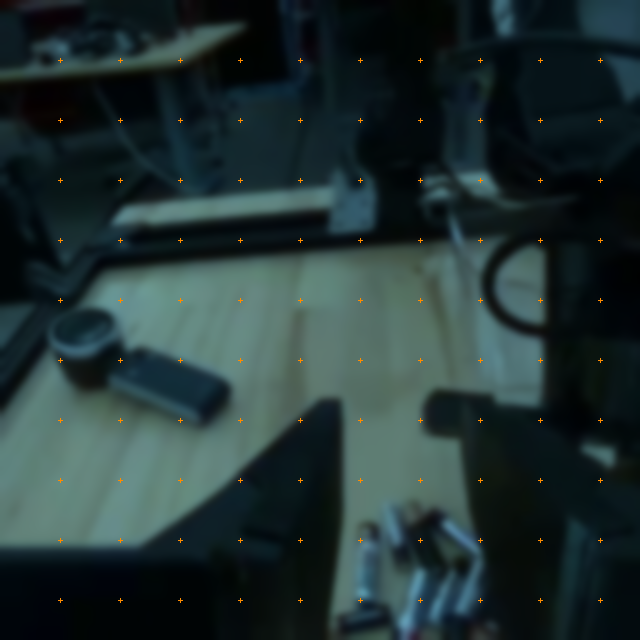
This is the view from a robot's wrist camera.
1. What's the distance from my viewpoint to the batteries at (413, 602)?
Around 313 mm.
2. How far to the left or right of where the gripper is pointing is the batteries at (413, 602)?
Just about 29 mm right.
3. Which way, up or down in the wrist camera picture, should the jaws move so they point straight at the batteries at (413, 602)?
Needs to go down.
